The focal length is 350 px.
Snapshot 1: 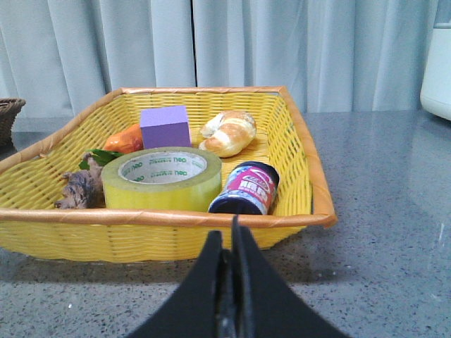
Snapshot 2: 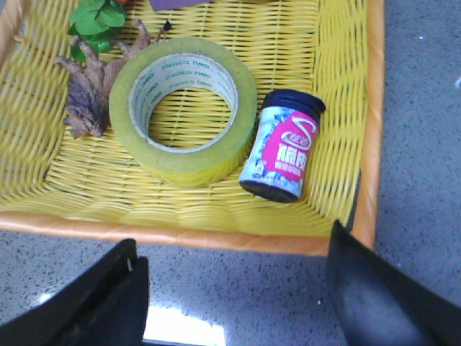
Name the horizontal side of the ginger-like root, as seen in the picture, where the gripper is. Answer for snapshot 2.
Right
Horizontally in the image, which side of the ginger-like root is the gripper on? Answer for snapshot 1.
Right
